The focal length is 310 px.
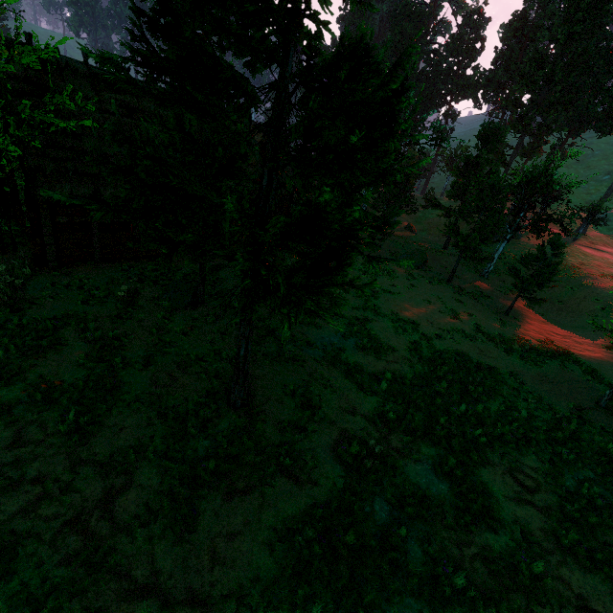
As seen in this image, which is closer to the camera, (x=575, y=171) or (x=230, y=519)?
(x=230, y=519)

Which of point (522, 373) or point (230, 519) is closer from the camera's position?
point (230, 519)

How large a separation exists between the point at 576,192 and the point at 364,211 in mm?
76003

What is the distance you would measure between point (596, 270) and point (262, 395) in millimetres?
36206

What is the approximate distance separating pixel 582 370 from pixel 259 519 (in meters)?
18.2

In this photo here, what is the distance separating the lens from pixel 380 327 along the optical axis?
16.3m

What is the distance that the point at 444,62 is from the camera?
2172 inches

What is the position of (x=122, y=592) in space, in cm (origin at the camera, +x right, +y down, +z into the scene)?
(-305, 473, 507)

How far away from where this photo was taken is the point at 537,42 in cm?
4628

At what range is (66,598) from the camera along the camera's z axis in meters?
4.90

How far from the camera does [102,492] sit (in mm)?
6293

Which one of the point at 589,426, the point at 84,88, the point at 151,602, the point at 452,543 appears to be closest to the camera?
the point at 151,602

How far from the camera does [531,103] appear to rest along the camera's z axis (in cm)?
4591

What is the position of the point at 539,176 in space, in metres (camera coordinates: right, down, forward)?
(19.83, -11.04, 26.06)

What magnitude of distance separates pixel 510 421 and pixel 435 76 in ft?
217

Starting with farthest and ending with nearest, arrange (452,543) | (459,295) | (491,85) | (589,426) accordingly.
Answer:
(491,85) → (459,295) → (589,426) → (452,543)

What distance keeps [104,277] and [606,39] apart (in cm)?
6392

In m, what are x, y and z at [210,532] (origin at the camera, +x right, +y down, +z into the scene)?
(-1.88, 4.40, 5.98)

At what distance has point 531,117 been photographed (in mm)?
42344

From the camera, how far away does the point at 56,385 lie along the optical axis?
27.6 feet

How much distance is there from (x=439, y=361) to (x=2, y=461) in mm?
15083

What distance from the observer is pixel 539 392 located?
14.0m

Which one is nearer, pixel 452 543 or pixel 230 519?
pixel 230 519
